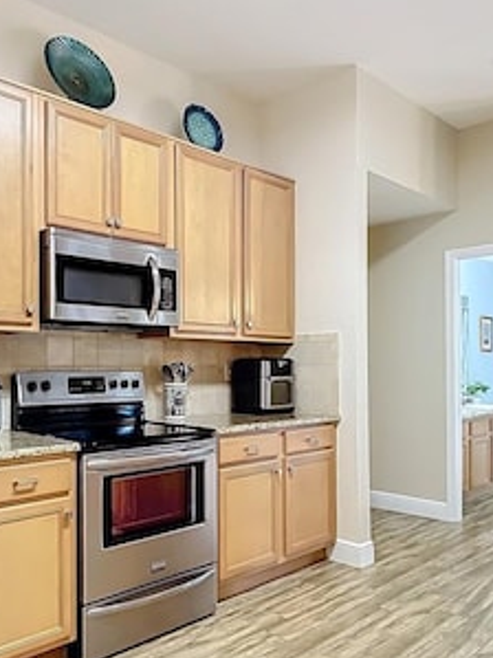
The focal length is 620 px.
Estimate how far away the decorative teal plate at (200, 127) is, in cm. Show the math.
Edges: (202, 105), (203, 148)
True span ≈ 25.7 cm
Span in pixels = sqrt((203 - 202)^2 + (148 - 105)^2) = 43 px
Depth = focal length * true span / span in pixels = 620 * 25.7 / 43 = 370.6 cm
